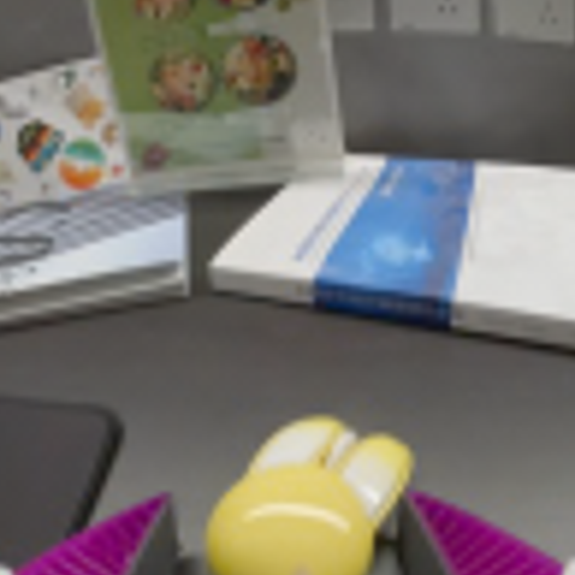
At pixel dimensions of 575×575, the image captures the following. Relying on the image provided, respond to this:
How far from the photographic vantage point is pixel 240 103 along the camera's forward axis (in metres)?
0.439

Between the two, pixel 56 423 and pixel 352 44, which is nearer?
pixel 56 423

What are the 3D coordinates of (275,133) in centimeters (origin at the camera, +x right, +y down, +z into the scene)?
(-1.0, -13.7, 44.9)

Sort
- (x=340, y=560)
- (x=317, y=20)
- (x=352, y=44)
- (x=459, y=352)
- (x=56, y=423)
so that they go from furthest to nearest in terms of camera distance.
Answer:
(x=352, y=44)
(x=317, y=20)
(x=459, y=352)
(x=56, y=423)
(x=340, y=560)

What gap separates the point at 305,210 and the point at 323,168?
0.256 ft

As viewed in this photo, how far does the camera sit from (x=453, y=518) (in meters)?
0.138

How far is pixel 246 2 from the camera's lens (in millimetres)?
389

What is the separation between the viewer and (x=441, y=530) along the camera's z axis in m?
0.137

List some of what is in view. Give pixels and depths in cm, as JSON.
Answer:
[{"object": "yellow mouse", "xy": [299, 536], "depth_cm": 15.6}, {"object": "green leaflet", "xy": [216, 14], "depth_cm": 39.8}, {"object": "dark grey table", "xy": [210, 388], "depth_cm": 27.4}]

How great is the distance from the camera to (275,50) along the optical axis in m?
0.408

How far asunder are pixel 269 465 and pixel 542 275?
0.214 metres

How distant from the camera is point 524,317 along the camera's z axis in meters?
0.276

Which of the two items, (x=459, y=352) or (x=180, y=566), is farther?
(x=459, y=352)

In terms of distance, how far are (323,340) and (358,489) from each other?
0.128m

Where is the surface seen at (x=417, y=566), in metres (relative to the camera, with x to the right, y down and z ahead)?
(0.040, 0.085, 0.138)

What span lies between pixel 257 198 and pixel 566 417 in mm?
340

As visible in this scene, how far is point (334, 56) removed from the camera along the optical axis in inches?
18.68

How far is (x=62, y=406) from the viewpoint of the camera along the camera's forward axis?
26.0 cm
